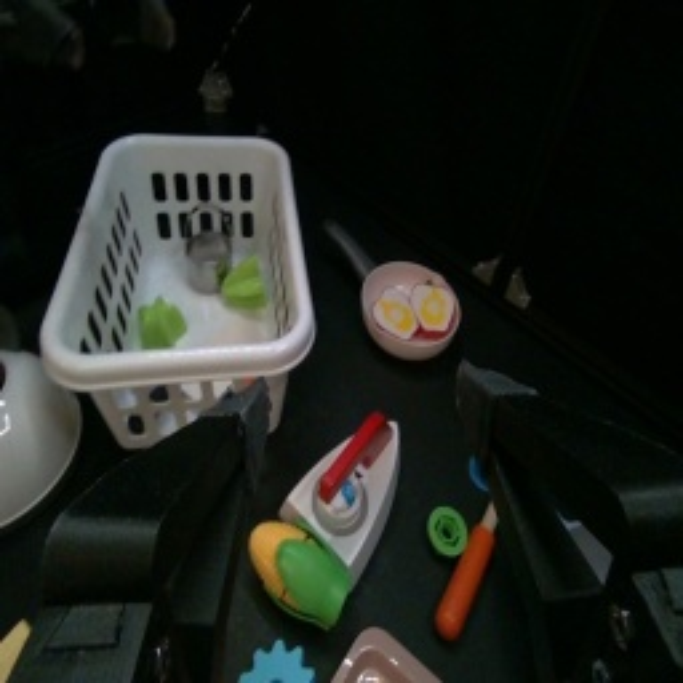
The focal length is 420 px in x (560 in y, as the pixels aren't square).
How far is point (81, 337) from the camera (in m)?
0.338
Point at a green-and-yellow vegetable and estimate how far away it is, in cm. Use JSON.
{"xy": [310, 569], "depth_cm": 28.9}
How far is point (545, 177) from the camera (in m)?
0.505
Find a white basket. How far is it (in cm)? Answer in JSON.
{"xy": [166, 268], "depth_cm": 53.3}
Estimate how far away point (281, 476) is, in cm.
37.9
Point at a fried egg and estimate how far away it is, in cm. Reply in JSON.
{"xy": [409, 305], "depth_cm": 50.9}
